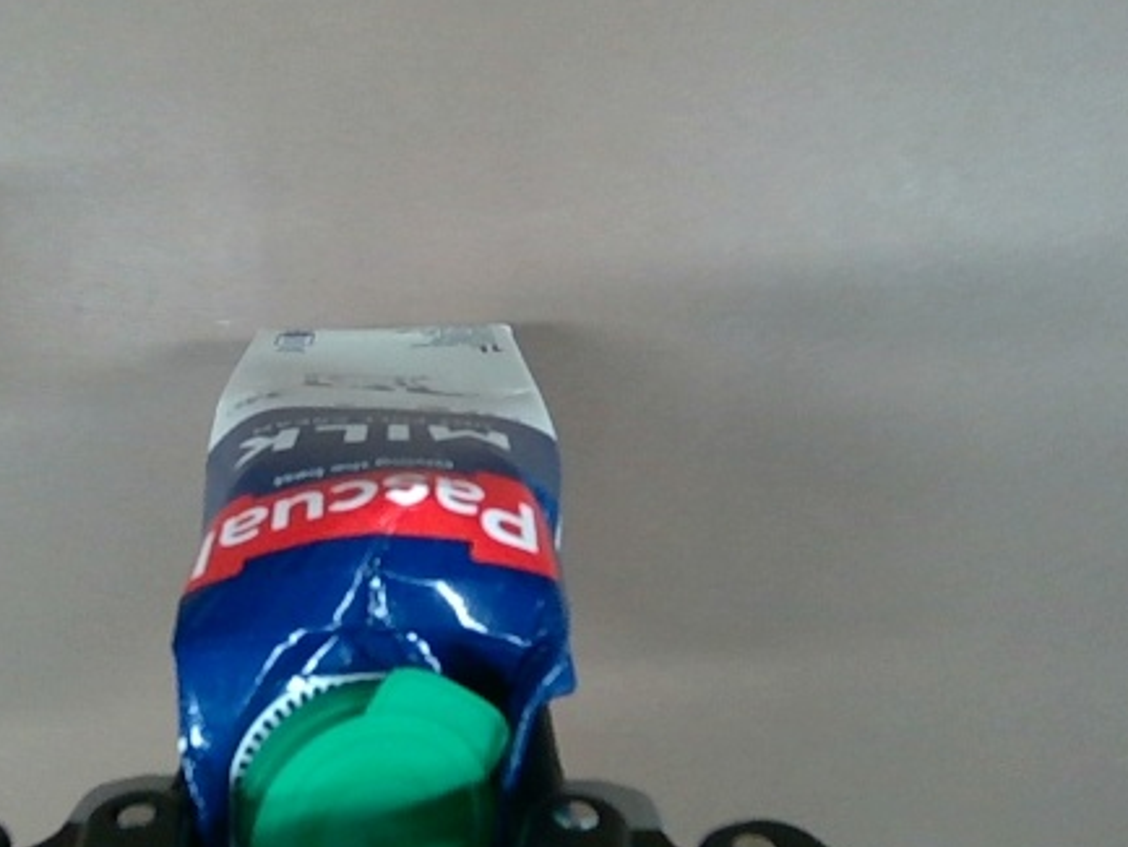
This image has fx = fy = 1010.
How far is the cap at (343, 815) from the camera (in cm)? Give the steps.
Physical size ≈ 3.0 cm
Endpoints: (231, 796), (491, 840)
Size in pixels = sqrt((491 - 231)^2 + (840 - 796)^2) = 264 px
Distance = focal length * physical size / size in pixels = 1010 * 3.0 / 264 = 11.5 cm
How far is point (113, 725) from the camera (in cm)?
36.0
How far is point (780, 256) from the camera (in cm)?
35.5
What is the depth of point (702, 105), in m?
0.347
